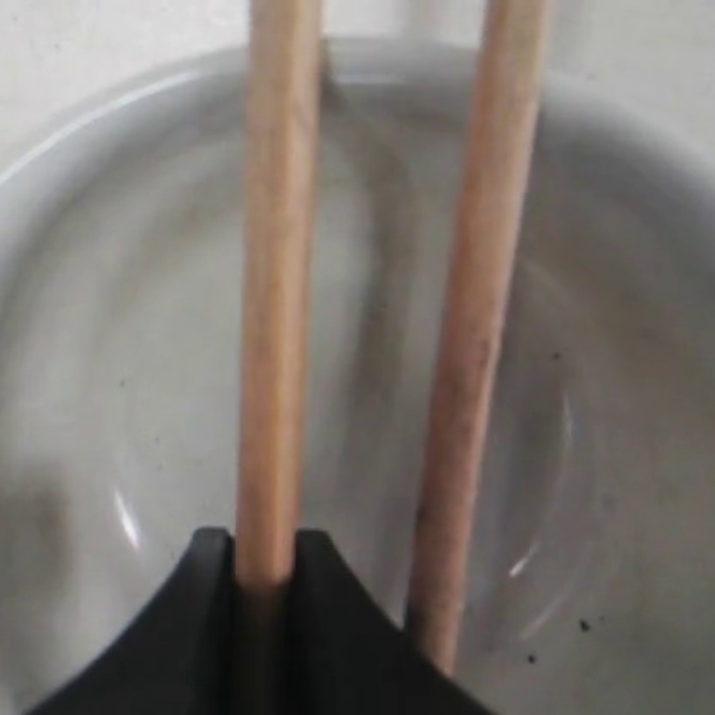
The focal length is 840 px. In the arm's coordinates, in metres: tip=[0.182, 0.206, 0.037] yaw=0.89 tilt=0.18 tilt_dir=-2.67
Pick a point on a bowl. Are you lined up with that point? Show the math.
Bowl: pixel (52, 420)
Spot straight below the gripper: (278, 507)
Error right in the picture ≈ -0.040 m
Error up in the picture ≈ 0.016 m
Picture right, in the arm's axes = (cos(yaw), sin(yaw)) = (cos(0.89), sin(0.89)) = (0.629, 0.777)
Picture up, in the arm's axes = (-sin(yaw), cos(yaw)) = (-0.777, 0.629)
Move = error right · picture right + error up · picture up = -0.040 · (0.629, 0.777) + 0.016 · (-0.777, 0.629) = (-0.038, -0.021) m
New position = tip + move = (0.182, 0.206) + (-0.038, -0.021) = (0.144, 0.185) m
Length of the move = √((-0.038)² + (-0.021)²) = 0.043 m
Lined up (within 0.02 m)? 0.043 ≥ 0.02, so no
